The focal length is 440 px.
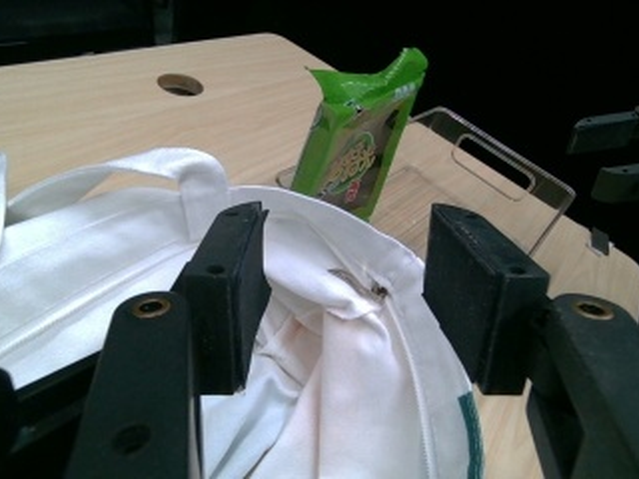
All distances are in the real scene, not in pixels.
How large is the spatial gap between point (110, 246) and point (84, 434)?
0.546ft

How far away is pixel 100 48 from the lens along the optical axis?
1.00 metres

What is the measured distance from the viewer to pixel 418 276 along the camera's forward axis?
22.2 cm

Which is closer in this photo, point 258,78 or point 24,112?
point 24,112

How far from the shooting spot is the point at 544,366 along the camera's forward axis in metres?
0.08

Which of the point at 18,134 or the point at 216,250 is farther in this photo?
the point at 18,134

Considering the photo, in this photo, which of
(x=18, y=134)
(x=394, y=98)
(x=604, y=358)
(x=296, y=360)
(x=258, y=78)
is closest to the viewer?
(x=604, y=358)

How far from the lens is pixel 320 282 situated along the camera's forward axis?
0.771 feet

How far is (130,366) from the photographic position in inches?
2.39

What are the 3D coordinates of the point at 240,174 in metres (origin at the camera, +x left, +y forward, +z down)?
(0.072, 0.397, -0.059)

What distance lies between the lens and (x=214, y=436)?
0.690ft

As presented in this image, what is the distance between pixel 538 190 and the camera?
43.4 centimetres

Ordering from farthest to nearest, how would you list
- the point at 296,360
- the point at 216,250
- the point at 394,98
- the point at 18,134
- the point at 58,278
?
the point at 18,134 → the point at 394,98 → the point at 296,360 → the point at 58,278 → the point at 216,250

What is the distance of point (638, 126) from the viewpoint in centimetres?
29.2

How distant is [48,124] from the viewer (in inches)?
14.43

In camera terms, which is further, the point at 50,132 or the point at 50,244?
the point at 50,132

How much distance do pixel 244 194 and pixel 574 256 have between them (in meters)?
0.40

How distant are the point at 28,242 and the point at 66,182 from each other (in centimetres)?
3.3

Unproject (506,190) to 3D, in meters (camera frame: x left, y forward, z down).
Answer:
(-0.226, 0.524, -0.059)

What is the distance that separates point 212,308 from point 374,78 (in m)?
0.23

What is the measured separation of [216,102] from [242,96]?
3.9 cm

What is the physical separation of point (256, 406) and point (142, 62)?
421 mm

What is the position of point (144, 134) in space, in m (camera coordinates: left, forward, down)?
(0.160, 0.396, -0.096)
